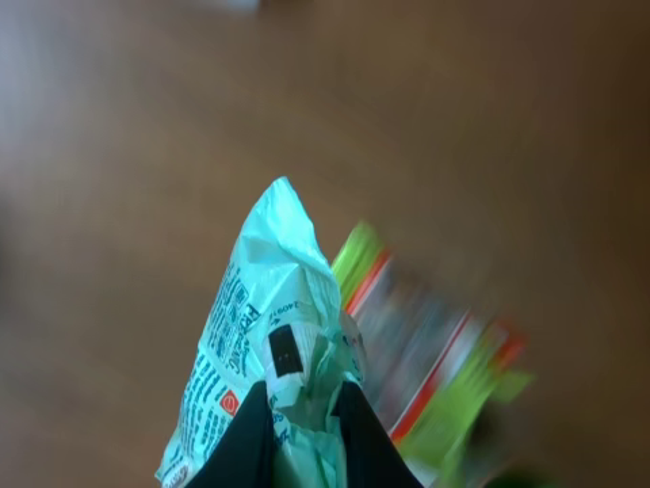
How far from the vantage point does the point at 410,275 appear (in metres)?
0.351

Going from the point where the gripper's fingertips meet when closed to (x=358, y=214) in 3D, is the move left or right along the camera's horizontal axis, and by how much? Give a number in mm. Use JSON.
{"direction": "right", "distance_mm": 29}

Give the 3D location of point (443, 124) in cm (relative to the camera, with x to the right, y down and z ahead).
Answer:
(9.3, -9.4, 34.7)

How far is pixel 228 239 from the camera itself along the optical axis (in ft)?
1.046

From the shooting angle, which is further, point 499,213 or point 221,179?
point 499,213

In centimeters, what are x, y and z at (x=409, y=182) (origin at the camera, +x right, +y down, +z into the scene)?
(6.6, -4.8, 34.5)

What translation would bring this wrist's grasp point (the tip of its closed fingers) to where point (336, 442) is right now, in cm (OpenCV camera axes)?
(0.6, 0.1, -1.6)

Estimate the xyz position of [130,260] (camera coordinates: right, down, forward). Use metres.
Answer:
(-0.138, 0.012, 0.306)

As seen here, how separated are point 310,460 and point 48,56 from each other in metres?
0.323

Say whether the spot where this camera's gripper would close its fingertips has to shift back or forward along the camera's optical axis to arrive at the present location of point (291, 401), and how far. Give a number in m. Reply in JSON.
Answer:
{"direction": "back", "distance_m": 0.018}

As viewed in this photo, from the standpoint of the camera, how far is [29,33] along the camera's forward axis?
0.281 m

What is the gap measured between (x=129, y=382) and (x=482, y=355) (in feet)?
0.903

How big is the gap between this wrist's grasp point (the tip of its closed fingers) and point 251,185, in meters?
0.243

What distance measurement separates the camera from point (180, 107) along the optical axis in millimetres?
304

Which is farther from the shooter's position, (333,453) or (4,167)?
(4,167)

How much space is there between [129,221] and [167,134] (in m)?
0.066

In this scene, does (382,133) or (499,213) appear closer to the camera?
(382,133)

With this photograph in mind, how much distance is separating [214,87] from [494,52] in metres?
0.221

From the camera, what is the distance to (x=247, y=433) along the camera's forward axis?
69 millimetres

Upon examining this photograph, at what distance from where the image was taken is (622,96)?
379 mm

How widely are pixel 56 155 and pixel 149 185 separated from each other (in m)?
0.064

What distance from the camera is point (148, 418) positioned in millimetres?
317

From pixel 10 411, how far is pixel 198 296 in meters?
0.151

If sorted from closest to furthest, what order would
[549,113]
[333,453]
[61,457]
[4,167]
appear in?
[333,453], [4,167], [61,457], [549,113]

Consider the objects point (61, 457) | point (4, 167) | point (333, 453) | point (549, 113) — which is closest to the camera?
point (333, 453)

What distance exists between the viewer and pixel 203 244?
0.316 m

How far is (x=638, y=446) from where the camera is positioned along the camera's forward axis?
0.413 m
